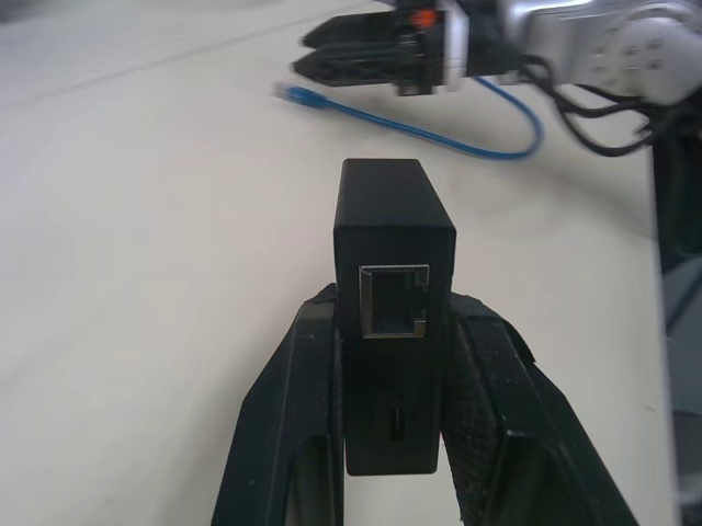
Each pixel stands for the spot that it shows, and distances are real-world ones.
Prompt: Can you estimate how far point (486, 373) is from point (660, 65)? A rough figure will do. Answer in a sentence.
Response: It comes to 292 millimeters.

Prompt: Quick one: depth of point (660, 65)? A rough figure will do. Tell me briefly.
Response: Around 260 millimeters.

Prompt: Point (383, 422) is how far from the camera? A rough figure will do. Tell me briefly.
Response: About 82 millimeters.

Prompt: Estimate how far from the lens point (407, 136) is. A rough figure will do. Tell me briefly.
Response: About 337 millimeters.

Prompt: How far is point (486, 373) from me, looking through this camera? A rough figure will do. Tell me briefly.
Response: About 66 millimeters from the camera.

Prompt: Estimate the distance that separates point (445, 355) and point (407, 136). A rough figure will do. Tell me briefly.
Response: Around 286 millimeters.

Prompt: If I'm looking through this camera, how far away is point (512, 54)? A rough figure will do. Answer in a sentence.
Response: The camera is 270 millimeters from point (512, 54).

